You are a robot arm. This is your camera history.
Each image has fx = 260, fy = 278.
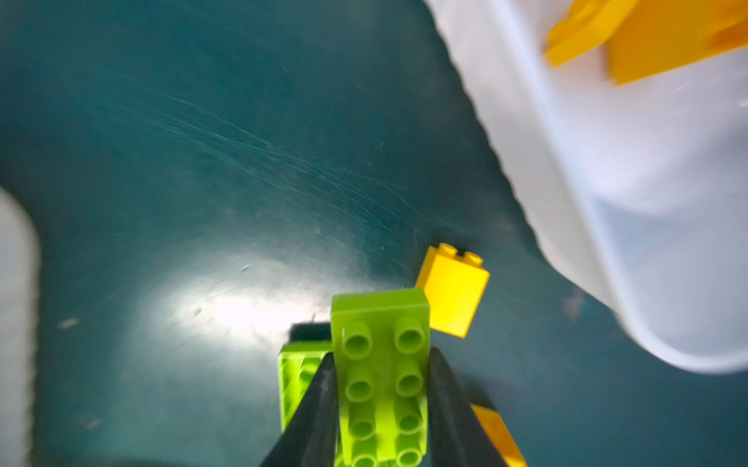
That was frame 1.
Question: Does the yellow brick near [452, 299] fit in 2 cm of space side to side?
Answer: no

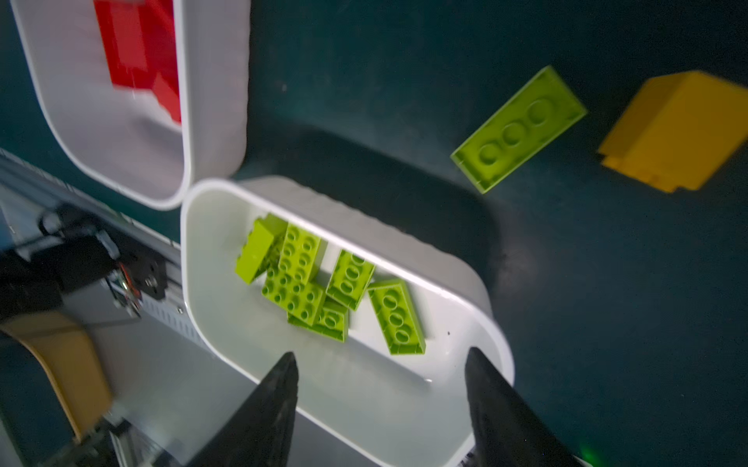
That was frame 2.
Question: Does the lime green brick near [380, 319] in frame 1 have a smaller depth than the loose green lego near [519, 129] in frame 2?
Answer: yes

